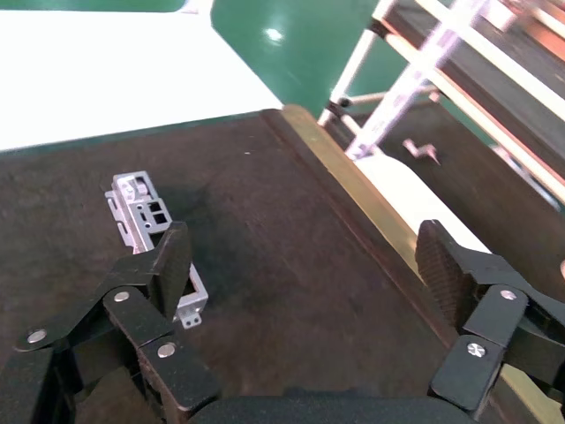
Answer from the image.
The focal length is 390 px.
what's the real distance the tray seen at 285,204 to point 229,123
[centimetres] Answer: 11.7 centimeters
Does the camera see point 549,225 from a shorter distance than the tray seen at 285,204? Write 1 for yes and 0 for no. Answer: 0
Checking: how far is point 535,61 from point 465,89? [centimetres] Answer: 46.0 centimeters
